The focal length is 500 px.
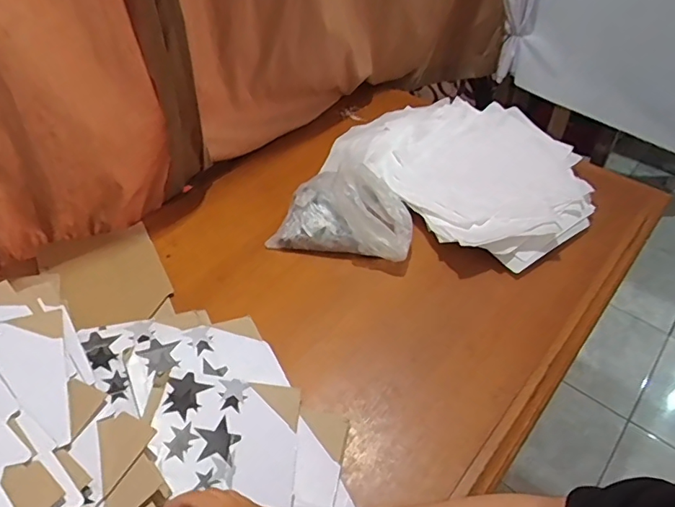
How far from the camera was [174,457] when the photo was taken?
61.2 centimetres

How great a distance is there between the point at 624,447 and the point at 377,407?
3.823ft

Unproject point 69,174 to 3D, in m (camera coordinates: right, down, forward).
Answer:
(-0.434, -0.128, 0.816)

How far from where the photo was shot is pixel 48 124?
731 millimetres

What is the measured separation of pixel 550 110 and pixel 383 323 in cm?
119.4

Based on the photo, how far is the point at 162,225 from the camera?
97.2 cm

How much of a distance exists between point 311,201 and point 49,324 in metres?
0.468

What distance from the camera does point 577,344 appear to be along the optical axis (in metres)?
0.776

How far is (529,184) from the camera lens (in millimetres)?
985

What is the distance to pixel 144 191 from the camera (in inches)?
38.45

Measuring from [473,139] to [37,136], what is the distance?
81.0 centimetres

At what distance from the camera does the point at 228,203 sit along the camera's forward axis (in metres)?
1.001

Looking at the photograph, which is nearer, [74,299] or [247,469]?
[247,469]

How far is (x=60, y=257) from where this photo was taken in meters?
0.937

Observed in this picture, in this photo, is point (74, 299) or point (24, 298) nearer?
point (24, 298)

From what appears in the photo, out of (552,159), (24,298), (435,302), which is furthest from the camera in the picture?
(552,159)

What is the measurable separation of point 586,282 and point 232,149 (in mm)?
768

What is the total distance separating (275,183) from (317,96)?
238 millimetres

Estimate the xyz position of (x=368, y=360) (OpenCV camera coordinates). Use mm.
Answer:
(49, 165, 780)

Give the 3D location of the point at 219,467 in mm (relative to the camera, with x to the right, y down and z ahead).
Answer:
(-145, 263, 618)

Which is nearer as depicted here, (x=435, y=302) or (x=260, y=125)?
(x=435, y=302)

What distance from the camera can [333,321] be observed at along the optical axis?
2.703 feet

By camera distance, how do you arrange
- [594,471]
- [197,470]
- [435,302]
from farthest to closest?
[594,471] → [435,302] → [197,470]
